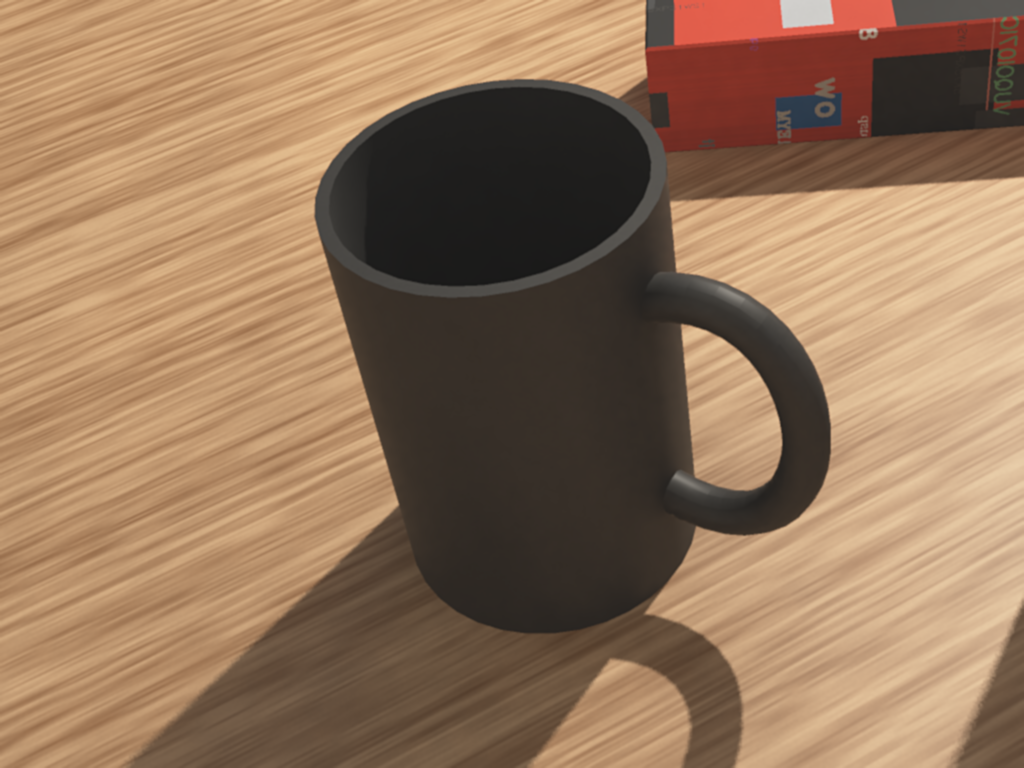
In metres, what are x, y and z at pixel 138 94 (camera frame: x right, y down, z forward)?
(-0.134, -0.104, 0.543)

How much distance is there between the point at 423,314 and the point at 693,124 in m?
0.21

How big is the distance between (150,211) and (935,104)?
247 mm

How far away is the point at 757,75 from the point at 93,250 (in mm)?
213

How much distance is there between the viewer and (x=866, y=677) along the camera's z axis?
1.075ft

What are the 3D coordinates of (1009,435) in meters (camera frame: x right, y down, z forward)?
(0.121, 0.013, 0.371)

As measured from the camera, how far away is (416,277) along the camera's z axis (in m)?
0.35

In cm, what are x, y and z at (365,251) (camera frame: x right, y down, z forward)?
(-3.2, -2.9, 32.8)

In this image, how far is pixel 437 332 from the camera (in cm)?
28.5

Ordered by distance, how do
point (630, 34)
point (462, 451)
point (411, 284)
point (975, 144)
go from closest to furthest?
point (411, 284), point (462, 451), point (975, 144), point (630, 34)

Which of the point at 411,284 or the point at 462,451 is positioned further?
the point at 462,451

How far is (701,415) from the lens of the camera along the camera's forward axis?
0.39m

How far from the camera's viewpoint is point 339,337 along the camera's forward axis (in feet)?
1.42

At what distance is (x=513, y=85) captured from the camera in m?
0.33

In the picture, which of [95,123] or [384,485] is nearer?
[384,485]

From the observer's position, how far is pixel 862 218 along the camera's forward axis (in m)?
0.44

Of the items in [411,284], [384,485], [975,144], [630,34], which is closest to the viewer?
[411,284]

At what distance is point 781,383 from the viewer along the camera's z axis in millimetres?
290

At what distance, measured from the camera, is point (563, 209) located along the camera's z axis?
34.5cm

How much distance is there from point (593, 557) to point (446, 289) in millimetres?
82

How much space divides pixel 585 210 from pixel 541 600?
8.8cm

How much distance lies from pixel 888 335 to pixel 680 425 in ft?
0.31
